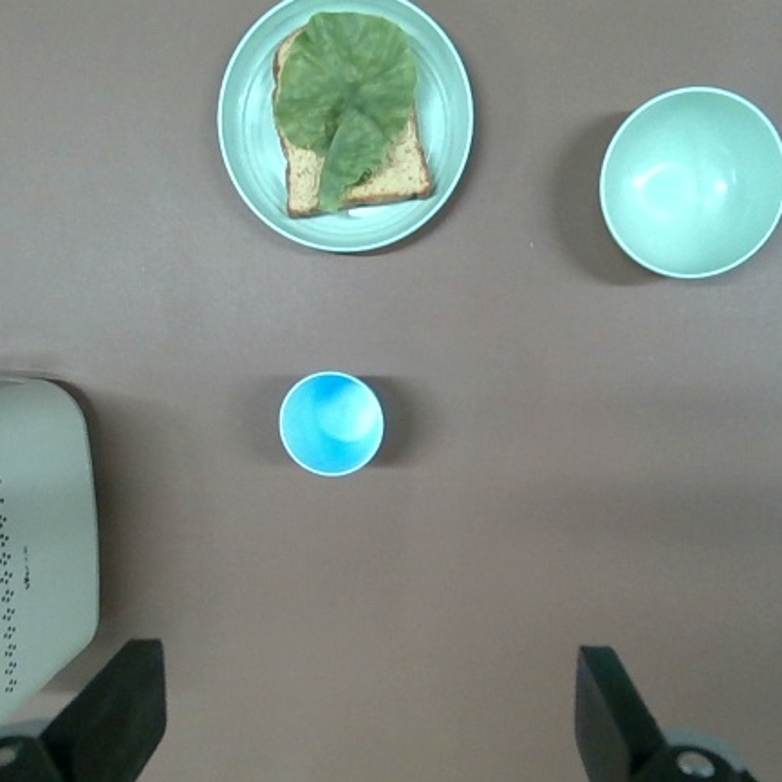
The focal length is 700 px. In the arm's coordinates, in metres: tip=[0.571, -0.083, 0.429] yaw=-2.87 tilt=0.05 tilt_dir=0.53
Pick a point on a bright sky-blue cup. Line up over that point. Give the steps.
Bright sky-blue cup: at (331, 421)
Going straight down, the gripper lands at: (426, 441)
Offset right in the picture ≈ -0.080 m
Offset up in the picture ≈ 0.019 m
Picture right, in the arm's axes = (cos(yaw), sin(yaw)) = (cos(-2.87), sin(-2.87)) = (-0.963, -0.268)
Picture up, in the arm's axes = (-sin(yaw), cos(yaw)) = (0.268, -0.963)
Move = offset right × picture right + offset up × picture up = -0.080 × (-0.963, -0.268) + 0.019 × (0.268, -0.963) = (0.082, 0.003) m
Target = tip + move = (0.571, -0.083) + (0.082, 0.003) = (0.653, -0.080) m
Distance to move = √(0.082² + 0.003²) = 0.082 m
Lined up before the move (within 0.02 m)? 0.082 ≥ 0.02, so no
